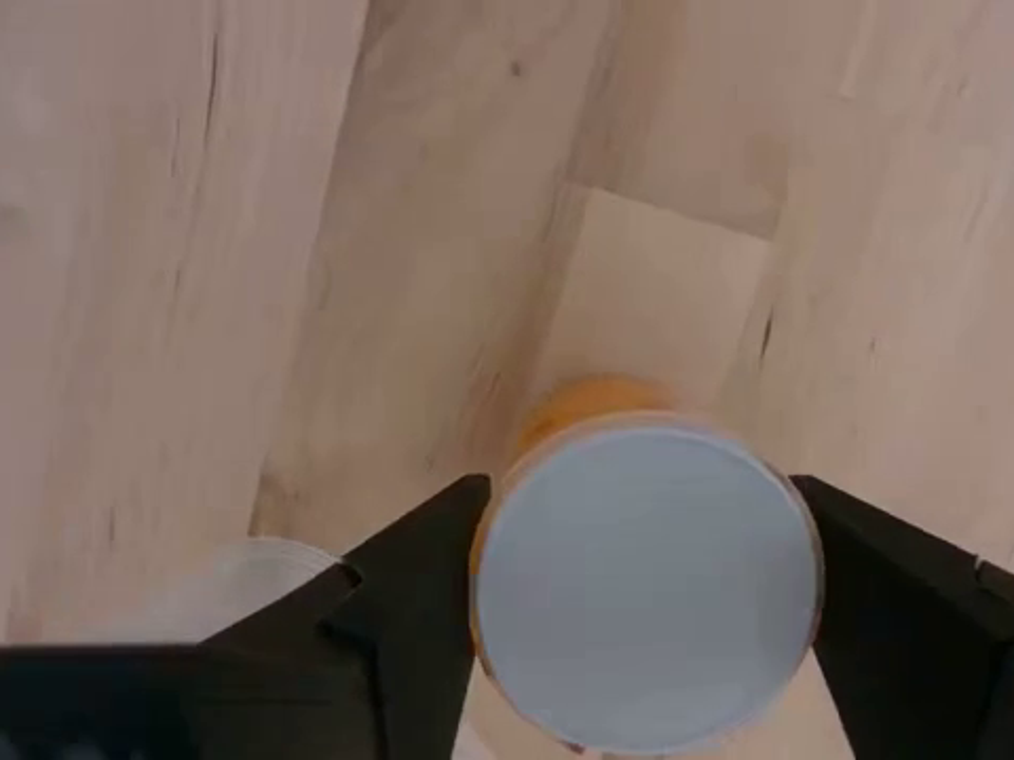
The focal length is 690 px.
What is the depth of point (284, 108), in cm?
13.6
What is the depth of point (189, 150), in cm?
13.6
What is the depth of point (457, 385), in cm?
14.7
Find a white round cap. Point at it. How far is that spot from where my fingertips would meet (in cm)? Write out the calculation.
Where the fingertips would meet: pixel (648, 503), depth ~ 10.9 cm
White round cap: pixel (649, 579), depth ~ 8.5 cm
Ahead = object depth - fingertip depth = 8.5 - 10.9 = -2.4 cm
Right of the fingertips ~ -0.2 cm
Down from the fingertips ~ 0.5 cm
Straight-line distance = sqrt(ahead**2 + right**2 + down**2) = sqrt((-2.4)**2 + (-0.2)**2 + 0.5**2) = 2.5 cm
